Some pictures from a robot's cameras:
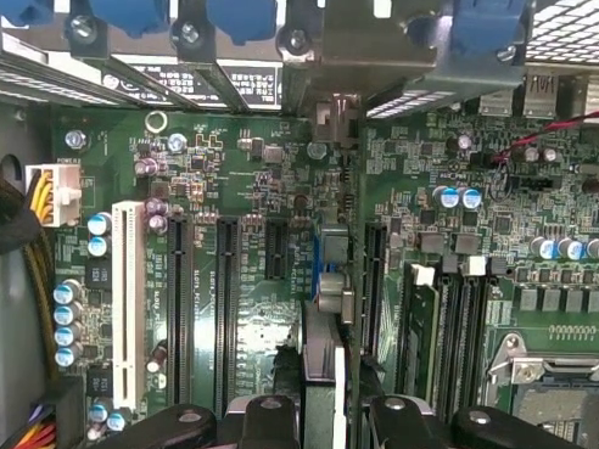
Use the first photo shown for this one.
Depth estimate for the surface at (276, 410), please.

The image puts the surface at (276, 410) at a depth of 4.1 inches.

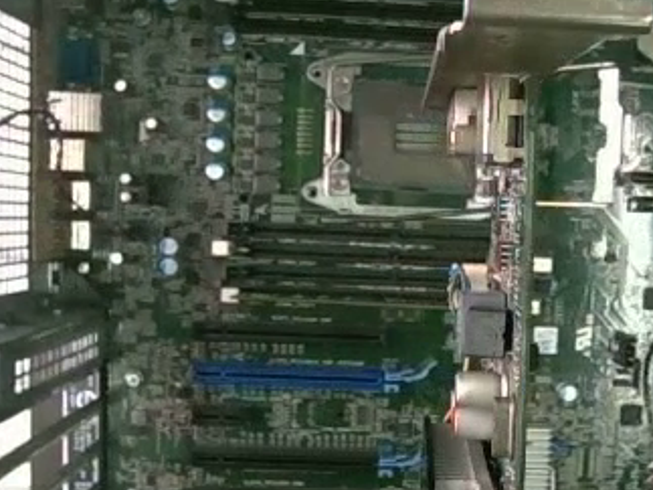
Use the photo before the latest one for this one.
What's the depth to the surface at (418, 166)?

By my estimate, the surface at (418, 166) is 8.0 inches from the camera.

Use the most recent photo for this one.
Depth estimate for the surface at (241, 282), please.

The camera sees the surface at (241, 282) at a depth of 15.0 inches.

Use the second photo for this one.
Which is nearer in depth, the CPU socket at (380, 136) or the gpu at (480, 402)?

Between the CPU socket at (380, 136) and the gpu at (480, 402), the lens is nearest to the gpu.

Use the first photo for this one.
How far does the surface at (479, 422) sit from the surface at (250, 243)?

Straight-line distance, the surface at (250, 243) to the surface at (479, 422): 4.9 inches.

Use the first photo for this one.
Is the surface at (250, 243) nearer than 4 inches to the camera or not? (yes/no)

no

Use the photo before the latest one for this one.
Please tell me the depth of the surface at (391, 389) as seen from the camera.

The distance between the lens and the surface at (391, 389) is 8.4 inches.

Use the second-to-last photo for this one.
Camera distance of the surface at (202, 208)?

The image puts the surface at (202, 208) at a depth of 8.0 inches.

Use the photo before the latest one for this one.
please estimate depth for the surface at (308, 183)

In camera coordinates, the surface at (308, 183) has a depth of 8.0 inches.

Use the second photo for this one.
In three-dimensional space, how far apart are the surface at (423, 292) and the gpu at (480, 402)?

From the surface at (423, 292) to the gpu at (480, 402) it is 9.4 inches.

